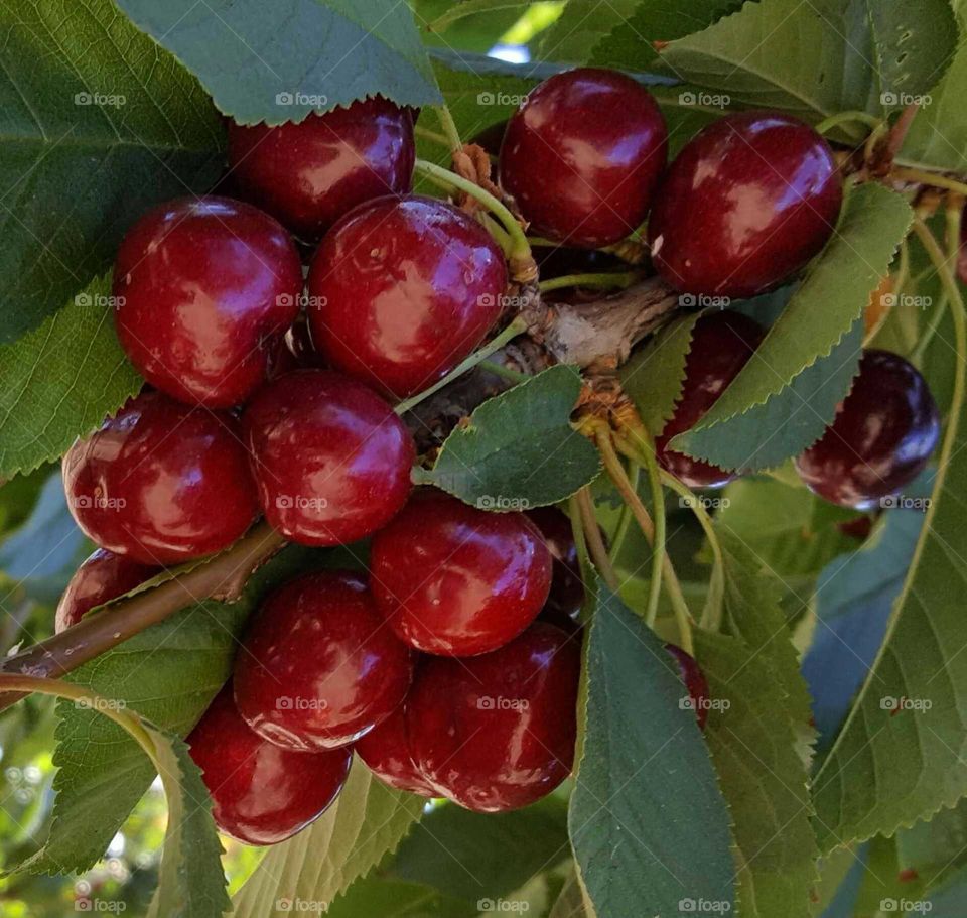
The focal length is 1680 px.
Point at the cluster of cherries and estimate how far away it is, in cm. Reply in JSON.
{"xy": [348, 449], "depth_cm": 19.5}
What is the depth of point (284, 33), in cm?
19.1
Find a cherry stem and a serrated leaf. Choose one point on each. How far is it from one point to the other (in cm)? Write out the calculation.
Cherry stem: at (466, 364), depth: about 21.1 cm
Serrated leaf: at (819, 303), depth: about 20.8 cm
Offset in the image plane: about 4.4 cm
Depth offset = 21.1 - 20.8 = 0.3 cm
Straight-line distance = sqrt(offset in the image plane^2 + depth offset^2) = sqrt(4.4^2 + 0.3^2) = 4.4 cm
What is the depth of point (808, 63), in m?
0.235
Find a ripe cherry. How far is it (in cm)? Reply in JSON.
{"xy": [204, 296], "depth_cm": 19.4}
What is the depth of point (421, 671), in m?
0.221
